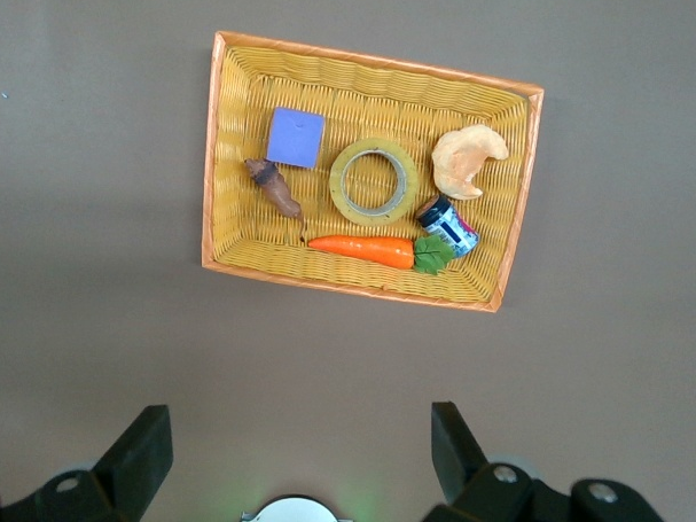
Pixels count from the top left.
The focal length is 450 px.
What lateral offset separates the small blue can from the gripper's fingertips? Right by 15.3 cm
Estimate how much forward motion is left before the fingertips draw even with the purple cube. About 38.6 cm
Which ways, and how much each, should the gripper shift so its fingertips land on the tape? Right by 9.7 cm, up by 6.5 cm, forward by 41.1 cm
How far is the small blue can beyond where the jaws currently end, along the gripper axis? About 41.2 cm
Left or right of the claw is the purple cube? Left
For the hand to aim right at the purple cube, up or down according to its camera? Up
